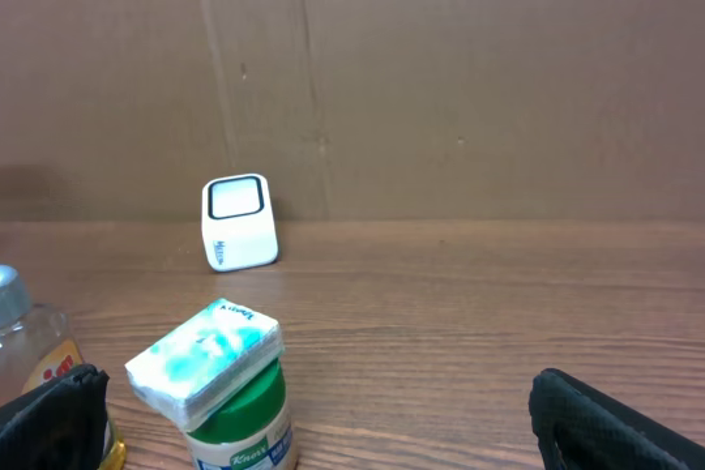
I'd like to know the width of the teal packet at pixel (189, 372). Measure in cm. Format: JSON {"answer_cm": 7.4}
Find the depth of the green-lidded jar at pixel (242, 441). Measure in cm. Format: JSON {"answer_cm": 23.4}
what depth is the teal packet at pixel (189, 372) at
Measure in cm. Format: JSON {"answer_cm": 21.6}
